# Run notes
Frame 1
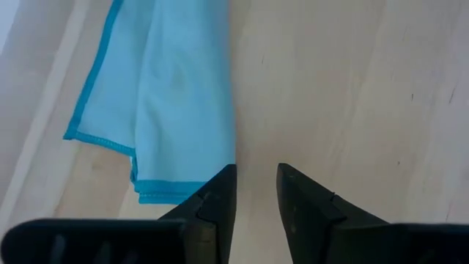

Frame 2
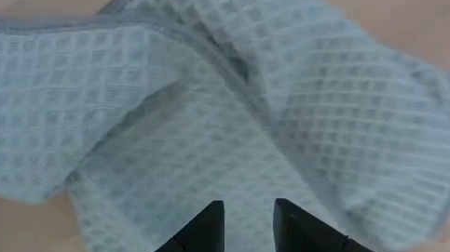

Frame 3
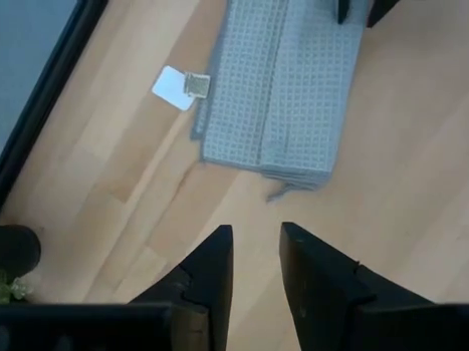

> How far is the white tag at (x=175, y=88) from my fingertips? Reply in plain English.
29 centimeters in a straight line.
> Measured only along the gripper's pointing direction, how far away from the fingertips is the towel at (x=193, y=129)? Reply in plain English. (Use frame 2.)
Something like 3 centimeters.
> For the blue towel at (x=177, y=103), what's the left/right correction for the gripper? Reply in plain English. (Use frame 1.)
Should be 5 centimeters to the left.
